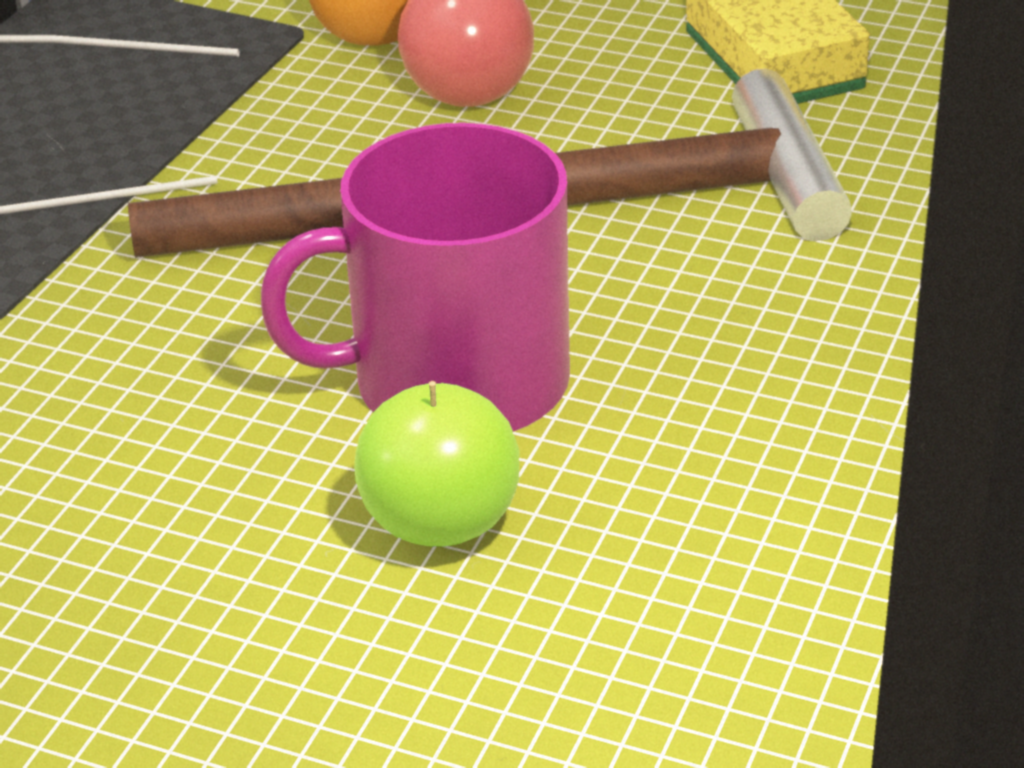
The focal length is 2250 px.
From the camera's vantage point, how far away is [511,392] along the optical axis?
89.6 centimetres

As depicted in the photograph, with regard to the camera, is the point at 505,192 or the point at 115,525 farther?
the point at 505,192

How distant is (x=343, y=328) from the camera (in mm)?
968

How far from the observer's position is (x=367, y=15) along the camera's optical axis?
3.696ft

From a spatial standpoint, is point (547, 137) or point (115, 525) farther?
point (547, 137)

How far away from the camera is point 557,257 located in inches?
34.66

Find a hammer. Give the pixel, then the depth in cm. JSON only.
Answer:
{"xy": [590, 176], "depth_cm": 102.1}

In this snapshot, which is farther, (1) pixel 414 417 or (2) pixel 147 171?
(2) pixel 147 171

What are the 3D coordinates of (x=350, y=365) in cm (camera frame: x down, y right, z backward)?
(-0.8, -6.8, -94.7)

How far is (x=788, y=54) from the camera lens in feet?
3.553

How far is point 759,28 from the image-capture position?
43.28 inches

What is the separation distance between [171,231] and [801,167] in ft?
0.930

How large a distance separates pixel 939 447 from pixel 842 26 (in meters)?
0.628

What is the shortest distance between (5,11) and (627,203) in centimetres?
37.1

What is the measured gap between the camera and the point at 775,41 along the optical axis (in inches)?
42.86

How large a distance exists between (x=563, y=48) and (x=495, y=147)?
0.252m

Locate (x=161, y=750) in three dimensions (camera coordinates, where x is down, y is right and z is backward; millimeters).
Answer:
(127, -121, -776)

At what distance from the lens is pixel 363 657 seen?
0.809 metres
